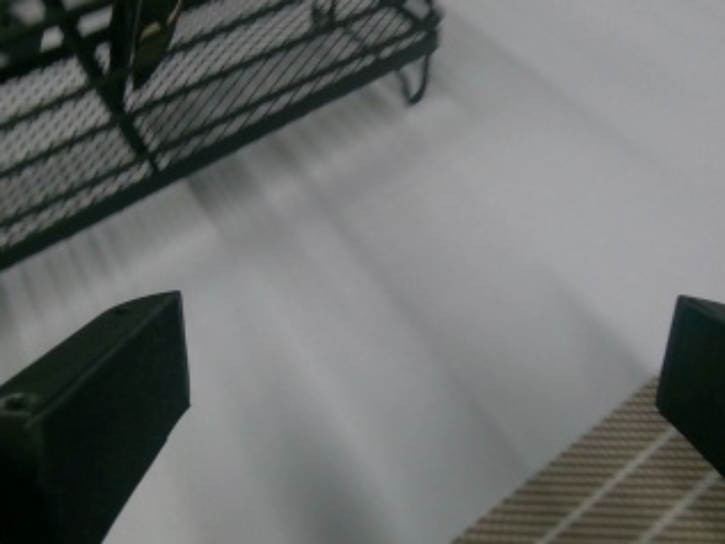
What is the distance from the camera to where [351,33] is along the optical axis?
0.216 m

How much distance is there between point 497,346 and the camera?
142 mm

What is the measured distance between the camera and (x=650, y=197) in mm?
164

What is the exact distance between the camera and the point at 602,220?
0.161 m

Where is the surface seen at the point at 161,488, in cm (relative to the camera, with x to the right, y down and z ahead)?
(-5.2, 5.6, 13.0)

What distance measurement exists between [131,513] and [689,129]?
217 millimetres

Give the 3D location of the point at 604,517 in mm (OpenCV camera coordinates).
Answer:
(58, 59, 117)

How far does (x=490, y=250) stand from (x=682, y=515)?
0.085m

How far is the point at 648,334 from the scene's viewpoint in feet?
0.458

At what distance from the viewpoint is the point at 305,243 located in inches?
6.52

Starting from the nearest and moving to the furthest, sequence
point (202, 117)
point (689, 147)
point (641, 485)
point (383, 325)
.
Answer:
point (641, 485) → point (383, 325) → point (689, 147) → point (202, 117)

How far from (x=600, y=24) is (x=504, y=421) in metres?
0.180

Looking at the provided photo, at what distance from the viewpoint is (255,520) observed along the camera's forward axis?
0.124 meters

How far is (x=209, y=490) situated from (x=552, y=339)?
0.102m

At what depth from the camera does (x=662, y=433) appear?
0.410 ft

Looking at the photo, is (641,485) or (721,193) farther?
(721,193)
